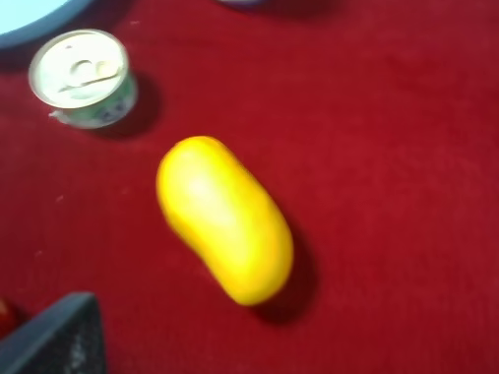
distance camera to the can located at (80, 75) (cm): 42.2
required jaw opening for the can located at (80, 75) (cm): 6.5
